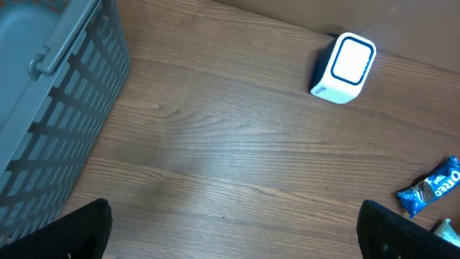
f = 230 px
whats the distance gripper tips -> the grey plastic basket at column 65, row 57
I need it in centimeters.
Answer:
about 19.1 cm
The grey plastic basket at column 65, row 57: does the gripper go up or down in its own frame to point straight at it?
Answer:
up
